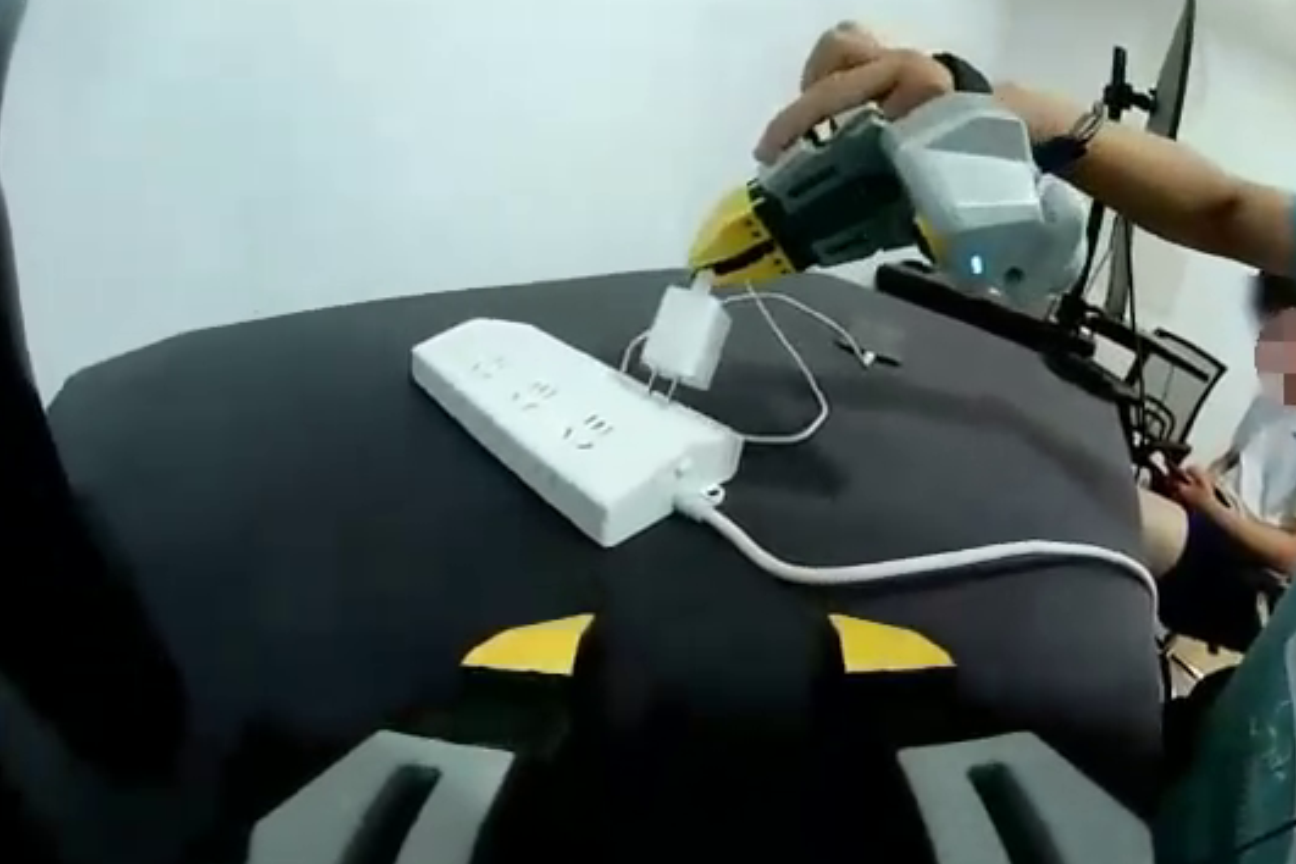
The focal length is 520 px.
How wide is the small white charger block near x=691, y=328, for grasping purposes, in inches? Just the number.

1.5

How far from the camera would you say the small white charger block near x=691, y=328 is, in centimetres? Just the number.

27.6

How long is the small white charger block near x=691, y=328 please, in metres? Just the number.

0.055

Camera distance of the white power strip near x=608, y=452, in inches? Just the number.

9.2

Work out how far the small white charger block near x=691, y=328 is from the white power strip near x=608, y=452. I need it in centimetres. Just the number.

8.4

